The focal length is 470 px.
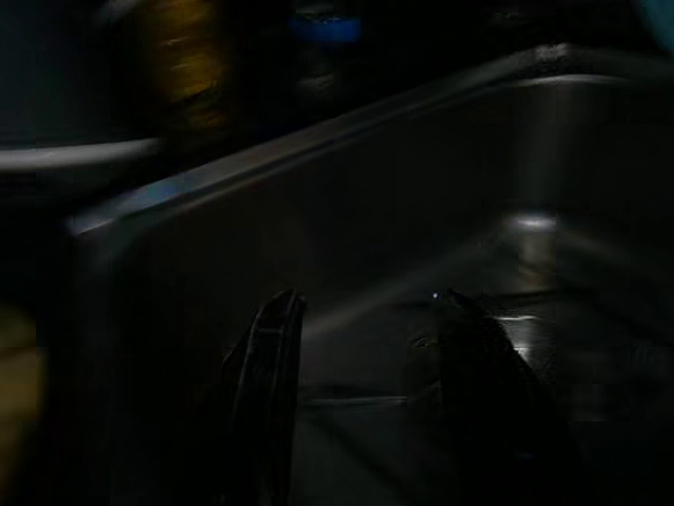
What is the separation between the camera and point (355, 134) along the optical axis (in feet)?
1.138

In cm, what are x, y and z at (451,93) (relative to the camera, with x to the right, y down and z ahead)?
(9.1, -12.6, 37.5)

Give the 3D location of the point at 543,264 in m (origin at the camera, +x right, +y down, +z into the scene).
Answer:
(0.192, 0.010, 0.442)

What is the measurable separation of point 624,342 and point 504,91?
229 millimetres

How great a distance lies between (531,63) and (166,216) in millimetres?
326

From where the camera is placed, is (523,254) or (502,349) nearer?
(502,349)

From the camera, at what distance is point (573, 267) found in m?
0.434

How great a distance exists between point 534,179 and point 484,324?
0.422 metres

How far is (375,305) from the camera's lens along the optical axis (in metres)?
0.423

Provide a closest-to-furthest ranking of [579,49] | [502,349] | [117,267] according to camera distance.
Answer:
[502,349]
[117,267]
[579,49]

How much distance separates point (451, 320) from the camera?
0.314 ft

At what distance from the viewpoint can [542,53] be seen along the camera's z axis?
0.407m

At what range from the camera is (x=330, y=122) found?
1.132 ft

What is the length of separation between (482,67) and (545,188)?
14.7cm

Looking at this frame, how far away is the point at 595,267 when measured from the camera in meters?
0.430

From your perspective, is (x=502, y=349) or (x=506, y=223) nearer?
(x=502, y=349)

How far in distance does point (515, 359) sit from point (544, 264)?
393 mm

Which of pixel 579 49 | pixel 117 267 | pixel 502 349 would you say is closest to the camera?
pixel 502 349

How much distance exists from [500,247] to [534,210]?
0.057 metres

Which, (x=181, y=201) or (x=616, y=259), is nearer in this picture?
(x=181, y=201)

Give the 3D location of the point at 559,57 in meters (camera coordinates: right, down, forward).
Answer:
(0.192, -0.168, 0.406)

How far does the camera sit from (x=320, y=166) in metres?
0.333

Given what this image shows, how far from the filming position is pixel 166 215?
0.298 meters
